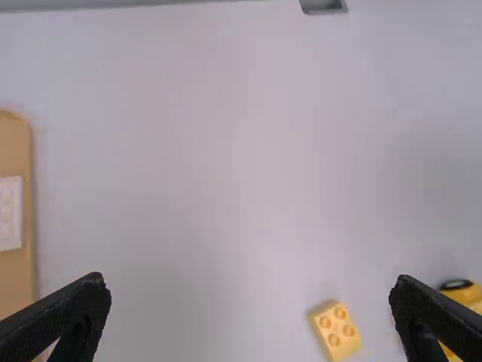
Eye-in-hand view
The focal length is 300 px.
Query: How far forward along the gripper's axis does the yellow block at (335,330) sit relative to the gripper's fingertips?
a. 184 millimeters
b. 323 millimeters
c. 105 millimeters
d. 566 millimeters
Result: c
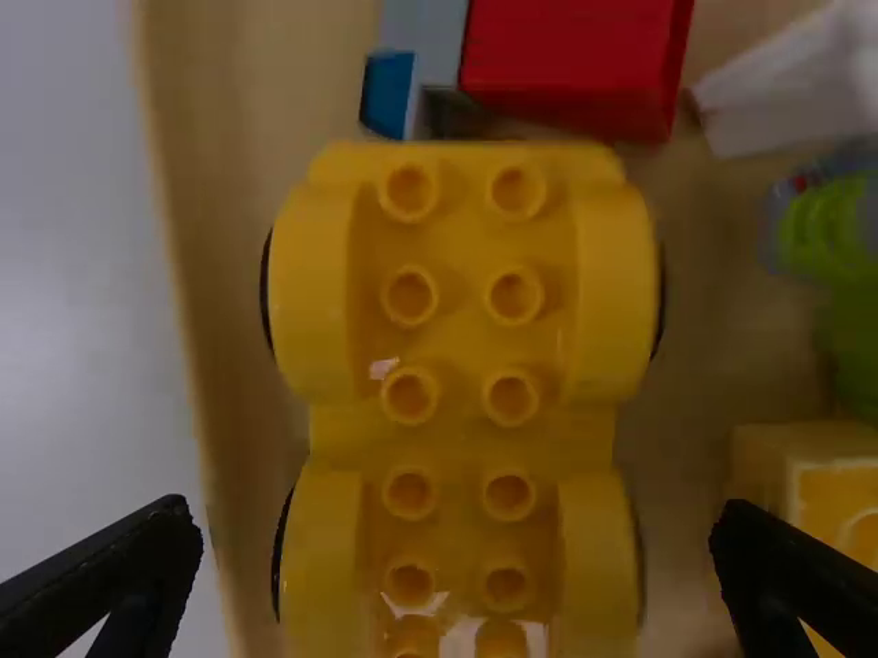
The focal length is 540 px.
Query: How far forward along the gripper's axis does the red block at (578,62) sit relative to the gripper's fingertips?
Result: 14 millimeters
